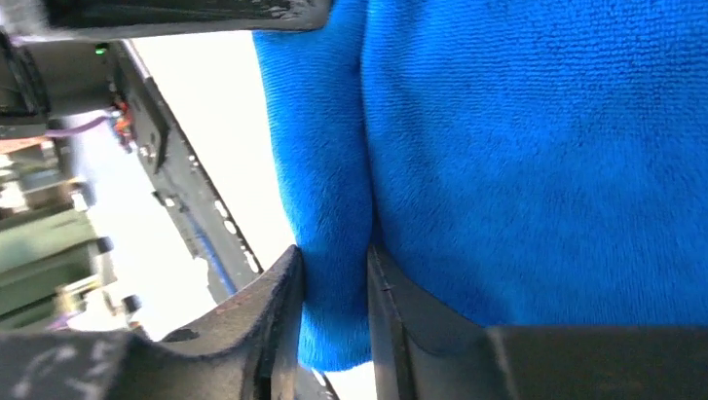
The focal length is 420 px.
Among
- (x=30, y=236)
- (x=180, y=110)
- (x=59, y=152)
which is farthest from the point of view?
(x=30, y=236)

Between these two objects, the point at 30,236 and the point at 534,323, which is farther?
the point at 30,236

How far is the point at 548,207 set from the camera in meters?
0.12

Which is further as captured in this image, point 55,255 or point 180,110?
point 55,255

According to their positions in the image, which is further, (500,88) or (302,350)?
(302,350)

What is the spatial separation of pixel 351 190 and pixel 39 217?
5024 millimetres

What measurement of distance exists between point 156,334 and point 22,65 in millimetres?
481

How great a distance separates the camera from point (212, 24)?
0.405 ft

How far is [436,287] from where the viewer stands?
5.86 inches

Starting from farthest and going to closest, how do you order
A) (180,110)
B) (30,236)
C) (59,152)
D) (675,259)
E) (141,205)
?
(30,236)
(59,152)
(141,205)
(180,110)
(675,259)

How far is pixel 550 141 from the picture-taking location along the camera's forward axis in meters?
0.11

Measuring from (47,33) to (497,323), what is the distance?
15.5 cm

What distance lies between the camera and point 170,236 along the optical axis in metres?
0.43

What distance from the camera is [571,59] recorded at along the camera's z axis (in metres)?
0.10

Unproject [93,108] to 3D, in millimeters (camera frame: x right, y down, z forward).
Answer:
(-231, -81, 367)

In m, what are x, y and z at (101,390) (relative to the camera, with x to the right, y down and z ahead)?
(-0.020, 0.015, 0.033)

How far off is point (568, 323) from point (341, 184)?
0.267 ft

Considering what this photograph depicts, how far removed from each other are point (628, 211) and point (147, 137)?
36.2 centimetres

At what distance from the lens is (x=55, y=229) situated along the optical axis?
4.10 metres

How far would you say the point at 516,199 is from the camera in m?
0.12

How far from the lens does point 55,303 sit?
397.1 centimetres

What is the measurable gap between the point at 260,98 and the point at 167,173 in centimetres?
19.3

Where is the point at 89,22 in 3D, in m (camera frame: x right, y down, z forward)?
(-0.071, -0.047, 0.110)
